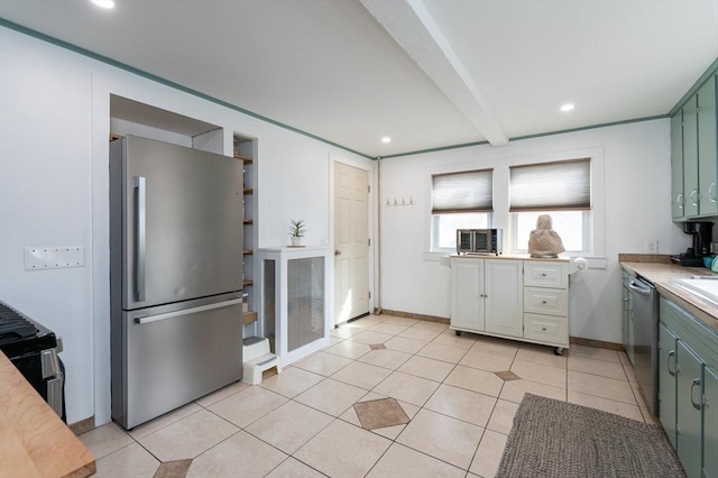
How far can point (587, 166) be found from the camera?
351 cm

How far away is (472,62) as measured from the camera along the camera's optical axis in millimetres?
2197

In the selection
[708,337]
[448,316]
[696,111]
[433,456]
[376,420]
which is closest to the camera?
[708,337]

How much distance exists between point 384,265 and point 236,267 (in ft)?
8.56

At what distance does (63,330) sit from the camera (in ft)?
6.46

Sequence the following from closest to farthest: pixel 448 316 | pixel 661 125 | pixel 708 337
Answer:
1. pixel 708 337
2. pixel 661 125
3. pixel 448 316

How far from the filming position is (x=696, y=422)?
1.42 m

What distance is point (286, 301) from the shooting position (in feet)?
9.70

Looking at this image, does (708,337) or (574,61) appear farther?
(574,61)

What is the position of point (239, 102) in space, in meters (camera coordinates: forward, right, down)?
(2.86, -1.04, -1.18)

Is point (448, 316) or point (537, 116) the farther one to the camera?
point (448, 316)

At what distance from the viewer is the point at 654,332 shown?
1997mm

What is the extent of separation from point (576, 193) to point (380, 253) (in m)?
2.50

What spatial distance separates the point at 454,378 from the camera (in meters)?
2.74

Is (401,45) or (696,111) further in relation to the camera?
(696,111)

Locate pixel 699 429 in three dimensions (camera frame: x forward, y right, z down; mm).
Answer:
(1386, 1435, 801)

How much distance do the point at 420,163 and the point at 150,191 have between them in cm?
333

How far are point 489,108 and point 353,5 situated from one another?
1772 mm

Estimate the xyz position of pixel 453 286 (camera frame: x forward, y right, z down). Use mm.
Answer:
(3818, 1101, 554)

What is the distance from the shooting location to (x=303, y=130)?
3.64m

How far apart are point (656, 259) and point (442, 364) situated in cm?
231

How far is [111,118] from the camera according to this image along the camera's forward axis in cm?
258

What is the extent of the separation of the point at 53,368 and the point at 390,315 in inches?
152
